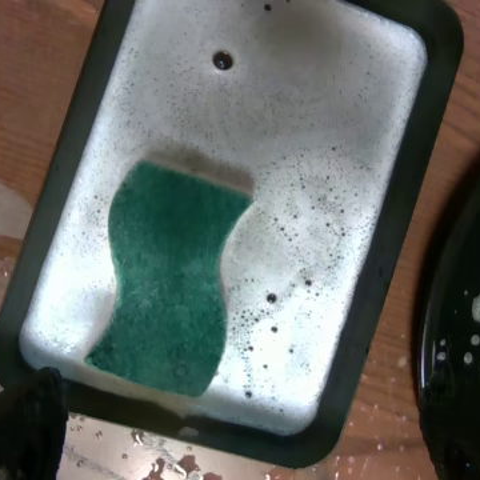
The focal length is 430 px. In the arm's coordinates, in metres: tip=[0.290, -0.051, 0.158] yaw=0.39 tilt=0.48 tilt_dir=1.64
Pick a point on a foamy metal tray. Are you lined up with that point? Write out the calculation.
Foamy metal tray: pixel (304, 126)
Spot straight below the gripper: (198, 299)
Error right in the image ≈ 0.061 m
Error up in the image ≈ 0.101 m
Image right, in the arm's axes = (cos(yaw), sin(yaw)) = (cos(0.39), sin(0.39)) = (0.925, 0.380)
Image up, in the arm's axes = (-sin(yaw), cos(yaw)) = (-0.380, 0.925)
Move = error right × image right + error up × image up = 0.061 × (0.925, 0.380) + 0.101 × (-0.380, 0.925) = (0.018, 0.117) m
New position = tip + move = (0.290, -0.051) + (0.018, 0.117) = (0.308, 0.066) m
Distance to move = √(0.018² + 0.117²) = 0.118 m
Lined up (within 0.02 m)? 0.118 ≥ 0.02, so no
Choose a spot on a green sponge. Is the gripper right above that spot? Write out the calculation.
Green sponge: pixel (175, 214)
Spot straight below the gripper: (198, 299)
Error right in the image ≈ -0.013 m
Error up in the image ≈ 0.049 m
Image right, in the arm's axes = (cos(yaw), sin(yaw)) = (cos(0.39), sin(0.39)) = (0.925, 0.380)
Image up, in the arm's axes = (-sin(yaw), cos(yaw)) = (-0.380, 0.925)
Move = error right × image right + error up × image up = -0.013 × (0.925, 0.380) + 0.049 × (-0.380, 0.925) = (-0.031, 0.040) m
New position = tip + move = (0.290, -0.051) + (-0.031, 0.040) = (0.259, -0.011) m
Distance to move = √((-0.031)² + 0.040²) = 0.051 m
Lined up (within 0.02 m)? 0.051 ≥ 0.02, so no
